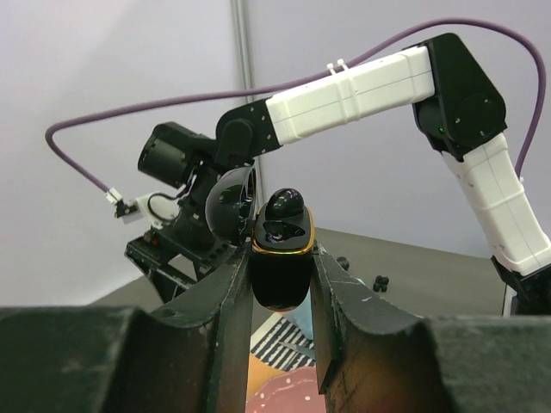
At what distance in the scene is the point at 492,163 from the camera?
37.8cm

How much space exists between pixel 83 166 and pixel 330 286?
0.739m

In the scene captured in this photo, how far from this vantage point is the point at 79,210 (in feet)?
2.279

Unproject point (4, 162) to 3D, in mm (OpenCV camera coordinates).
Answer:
(-484, -79, 585)

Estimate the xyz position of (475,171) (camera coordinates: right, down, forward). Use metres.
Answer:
(0.223, -0.040, 0.380)

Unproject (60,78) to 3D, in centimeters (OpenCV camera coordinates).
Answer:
(-42.0, -24.6, 63.7)

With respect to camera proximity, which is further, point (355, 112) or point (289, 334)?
point (289, 334)

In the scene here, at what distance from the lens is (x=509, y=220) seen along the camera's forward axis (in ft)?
1.319

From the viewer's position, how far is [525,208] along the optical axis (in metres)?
0.400

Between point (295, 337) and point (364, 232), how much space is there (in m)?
0.481

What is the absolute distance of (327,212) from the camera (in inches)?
39.85

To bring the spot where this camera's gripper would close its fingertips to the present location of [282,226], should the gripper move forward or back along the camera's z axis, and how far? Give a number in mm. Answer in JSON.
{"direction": "back", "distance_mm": 18}

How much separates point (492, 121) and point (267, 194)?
32.80 inches

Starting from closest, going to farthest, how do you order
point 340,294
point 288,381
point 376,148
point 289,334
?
point 340,294 < point 288,381 < point 289,334 < point 376,148

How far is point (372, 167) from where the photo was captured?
889mm

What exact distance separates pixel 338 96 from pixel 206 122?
25.89 inches

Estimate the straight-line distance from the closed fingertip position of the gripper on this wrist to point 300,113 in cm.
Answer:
24.2

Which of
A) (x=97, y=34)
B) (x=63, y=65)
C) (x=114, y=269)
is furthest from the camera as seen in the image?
(x=114, y=269)

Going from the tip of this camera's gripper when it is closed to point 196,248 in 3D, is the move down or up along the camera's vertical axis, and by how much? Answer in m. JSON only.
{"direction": "down", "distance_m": 0.032}

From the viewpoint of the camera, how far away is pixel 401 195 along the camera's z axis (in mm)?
866

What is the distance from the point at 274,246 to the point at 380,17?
0.823 metres

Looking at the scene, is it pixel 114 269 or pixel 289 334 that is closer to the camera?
pixel 289 334

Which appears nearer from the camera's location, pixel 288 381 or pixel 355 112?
pixel 355 112

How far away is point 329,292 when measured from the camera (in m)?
0.090

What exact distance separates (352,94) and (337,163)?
1.973ft

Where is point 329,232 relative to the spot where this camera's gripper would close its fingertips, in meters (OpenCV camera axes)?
(0.136, 0.052, 0.788)

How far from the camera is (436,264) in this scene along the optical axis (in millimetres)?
730
